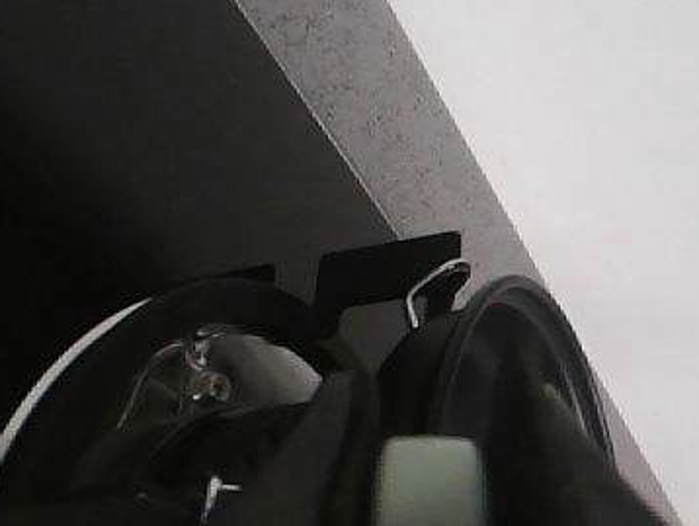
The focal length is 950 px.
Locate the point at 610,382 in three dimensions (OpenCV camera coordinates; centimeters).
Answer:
(17.0, 7.8, 61.6)

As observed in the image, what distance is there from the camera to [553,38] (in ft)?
1.36

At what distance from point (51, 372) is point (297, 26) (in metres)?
0.18

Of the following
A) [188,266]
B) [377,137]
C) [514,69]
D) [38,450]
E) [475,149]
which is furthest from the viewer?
[475,149]

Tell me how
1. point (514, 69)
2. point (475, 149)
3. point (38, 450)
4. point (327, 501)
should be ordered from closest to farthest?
point (327, 501) < point (38, 450) < point (514, 69) < point (475, 149)

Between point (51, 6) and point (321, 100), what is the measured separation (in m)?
0.13

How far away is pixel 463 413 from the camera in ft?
0.77

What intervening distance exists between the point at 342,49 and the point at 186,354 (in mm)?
172

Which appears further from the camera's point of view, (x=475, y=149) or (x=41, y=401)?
(x=475, y=149)

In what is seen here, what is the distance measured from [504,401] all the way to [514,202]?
0.40m

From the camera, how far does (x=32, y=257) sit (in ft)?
0.76

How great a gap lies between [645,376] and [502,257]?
0.547 feet

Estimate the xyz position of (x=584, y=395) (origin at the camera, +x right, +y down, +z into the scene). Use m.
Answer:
(0.074, 0.042, 0.298)

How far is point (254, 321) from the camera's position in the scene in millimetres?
279

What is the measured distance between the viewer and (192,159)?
289 millimetres

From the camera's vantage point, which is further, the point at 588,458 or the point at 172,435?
the point at 172,435

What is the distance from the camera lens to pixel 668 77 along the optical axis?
1.354 ft

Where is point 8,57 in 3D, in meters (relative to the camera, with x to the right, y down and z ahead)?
(-0.080, -0.049, 0.236)

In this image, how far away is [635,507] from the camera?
8.7cm

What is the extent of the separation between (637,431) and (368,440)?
58.7 centimetres

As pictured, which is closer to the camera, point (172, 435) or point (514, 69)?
point (172, 435)

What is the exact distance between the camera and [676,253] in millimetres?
501

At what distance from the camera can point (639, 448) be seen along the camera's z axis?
667 millimetres
